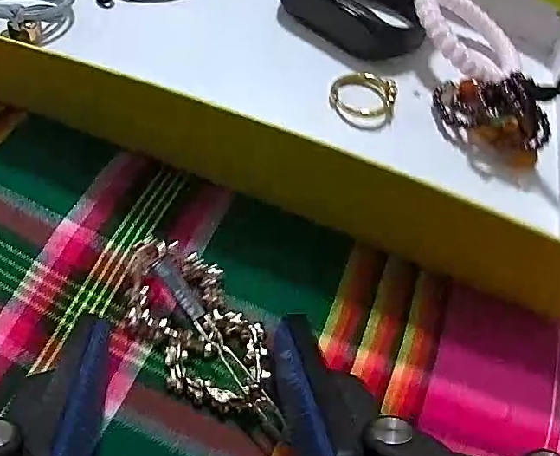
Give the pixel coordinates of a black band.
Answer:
(351, 10)

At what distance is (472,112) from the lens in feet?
0.58

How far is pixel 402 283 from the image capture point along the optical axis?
0.14 meters

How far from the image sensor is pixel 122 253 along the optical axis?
0.453 feet

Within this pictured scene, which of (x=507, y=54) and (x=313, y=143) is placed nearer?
(x=313, y=143)

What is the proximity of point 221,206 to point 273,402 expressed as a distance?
0.06m

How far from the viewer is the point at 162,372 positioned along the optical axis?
12.2 cm

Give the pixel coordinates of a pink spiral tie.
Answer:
(464, 31)

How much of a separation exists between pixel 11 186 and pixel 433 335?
128mm

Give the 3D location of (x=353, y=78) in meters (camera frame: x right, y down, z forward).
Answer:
(0.028, -0.053, 0.186)

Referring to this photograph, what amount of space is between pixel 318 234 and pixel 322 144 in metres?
0.03

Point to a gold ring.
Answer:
(361, 100)

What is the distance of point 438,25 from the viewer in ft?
0.60

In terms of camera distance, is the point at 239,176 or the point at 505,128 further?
the point at 505,128

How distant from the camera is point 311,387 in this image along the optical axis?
0.10m

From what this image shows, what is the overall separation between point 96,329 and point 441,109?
0.14m

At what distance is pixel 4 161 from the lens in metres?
0.15

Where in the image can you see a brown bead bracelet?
(492, 123)

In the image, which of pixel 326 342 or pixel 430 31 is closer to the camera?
pixel 326 342

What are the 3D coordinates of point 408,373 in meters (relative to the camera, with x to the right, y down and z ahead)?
(0.034, 0.037, 0.131)

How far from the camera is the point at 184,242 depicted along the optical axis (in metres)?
0.14

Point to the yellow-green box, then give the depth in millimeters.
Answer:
(190,149), 146 millimeters
